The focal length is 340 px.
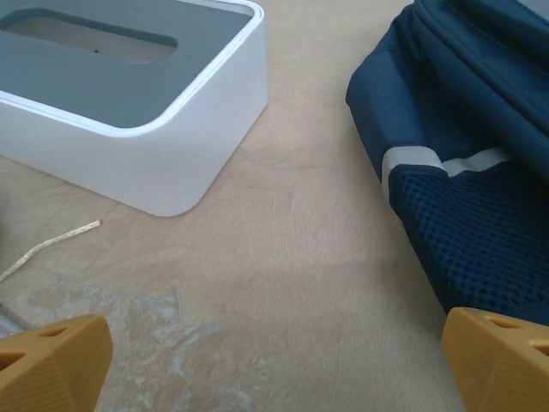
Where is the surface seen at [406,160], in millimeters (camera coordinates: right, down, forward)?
(58, -20, 145)

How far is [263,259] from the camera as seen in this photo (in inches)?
6.54

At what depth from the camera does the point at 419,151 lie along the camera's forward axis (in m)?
0.15

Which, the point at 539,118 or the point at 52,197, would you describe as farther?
the point at 52,197

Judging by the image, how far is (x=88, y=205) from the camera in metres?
0.19

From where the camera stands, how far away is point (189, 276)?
6.36 inches

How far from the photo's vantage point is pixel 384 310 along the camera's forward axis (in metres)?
0.15

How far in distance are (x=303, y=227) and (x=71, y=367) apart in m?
0.12

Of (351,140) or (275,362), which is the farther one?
(351,140)

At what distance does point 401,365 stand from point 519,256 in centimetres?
6.2

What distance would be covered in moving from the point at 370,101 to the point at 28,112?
163 mm

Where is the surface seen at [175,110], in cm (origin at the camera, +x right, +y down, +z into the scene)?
(-4.2, -4.2, 14.6)

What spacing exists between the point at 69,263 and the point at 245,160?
109mm

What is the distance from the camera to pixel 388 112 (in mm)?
163

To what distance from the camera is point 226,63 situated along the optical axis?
169 millimetres

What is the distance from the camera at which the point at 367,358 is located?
137mm

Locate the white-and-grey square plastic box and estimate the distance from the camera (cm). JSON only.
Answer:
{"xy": [128, 93], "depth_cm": 16.1}
